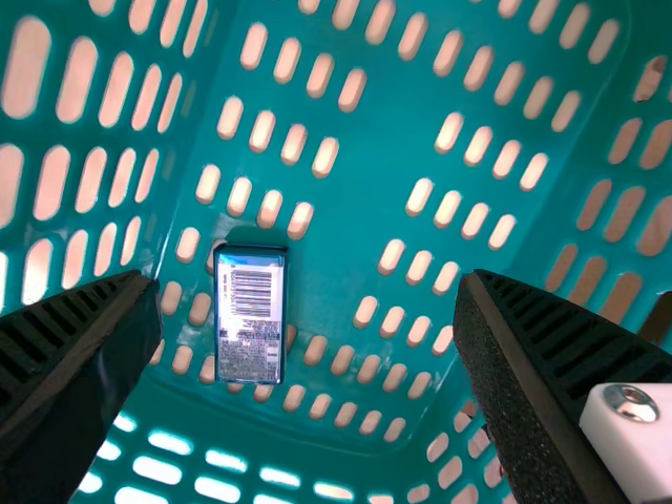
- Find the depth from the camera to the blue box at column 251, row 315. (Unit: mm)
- 219 millimetres.
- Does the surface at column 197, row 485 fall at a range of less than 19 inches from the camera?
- Yes.
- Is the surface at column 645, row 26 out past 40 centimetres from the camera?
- No.
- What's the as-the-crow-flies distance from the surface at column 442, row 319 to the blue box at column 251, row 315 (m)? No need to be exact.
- 0.11 metres.
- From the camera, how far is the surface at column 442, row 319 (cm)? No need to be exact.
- 25 centimetres.
